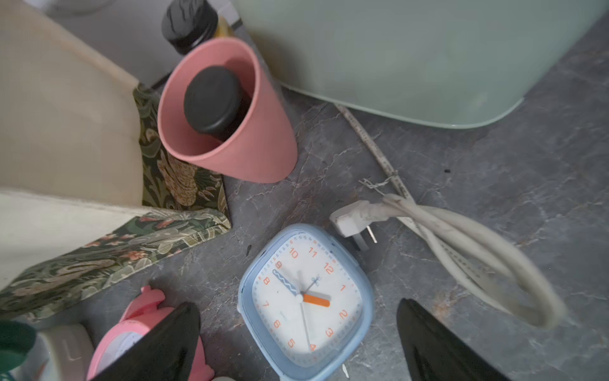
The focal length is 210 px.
Query: In the gripper's frame of reference, is the pink cup at (263, 148) up or down from the jaws' axis, and how much? In cm, please. Spell it out.
Result: Up: five centimetres.
Query: The white plug at (349, 221) - right of the hand or not?
Result: Yes.
Query: Need to know: does aligning with the pink cup at (263, 148) require a leftward move of the jaws?
Result: Yes.
Query: 3 centimetres forward along the gripper axis — would that still leave it short of the light blue square alarm clock at (306, 303)?
Result: Yes.
Query: How far ahead of your fingertips is the pink cup at (263, 148), counting only the way the gripper faces? In cm, please. Spell it out.
Result: Eight centimetres.
Query: Looking at this photo, what's the depth of the white plug at (349, 221)? In cm, please. Spell it out.
Result: Sixteen centimetres.
